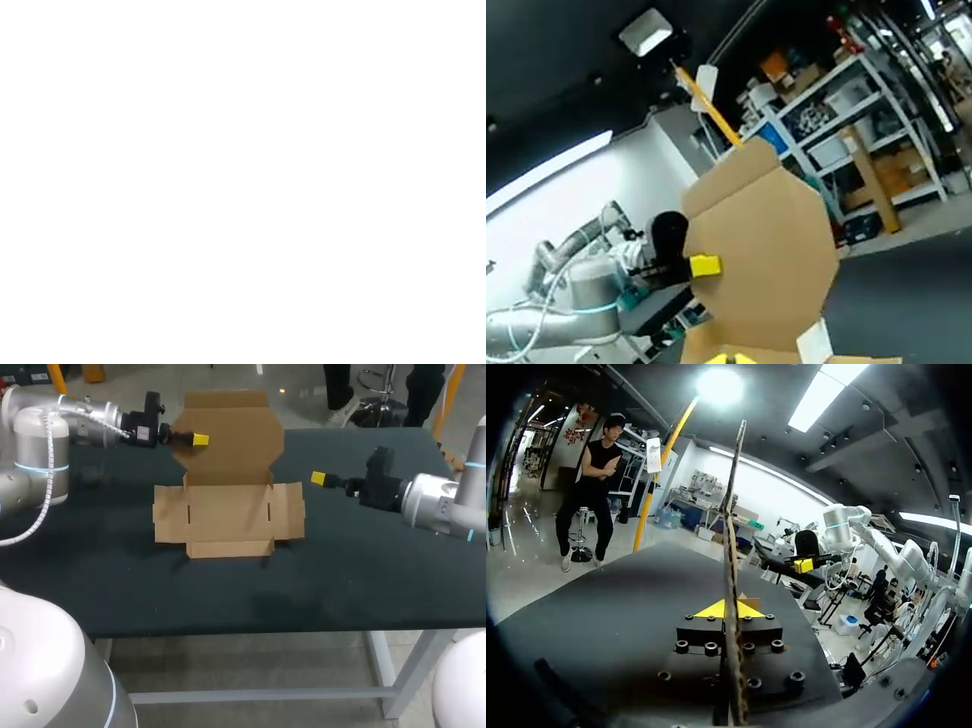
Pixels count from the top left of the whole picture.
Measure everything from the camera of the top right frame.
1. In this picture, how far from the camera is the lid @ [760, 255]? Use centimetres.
Approximately 29.8 centimetres.
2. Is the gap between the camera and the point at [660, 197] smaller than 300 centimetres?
no
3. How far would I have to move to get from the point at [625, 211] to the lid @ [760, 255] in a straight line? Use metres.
The distance is about 3.304 metres.
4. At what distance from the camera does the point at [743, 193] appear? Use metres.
Depth: 0.317 metres.
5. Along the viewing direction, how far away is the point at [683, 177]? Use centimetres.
The point at [683, 177] sits about 394.5 centimetres away.
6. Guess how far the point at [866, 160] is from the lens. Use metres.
Approximately 2.303 metres.
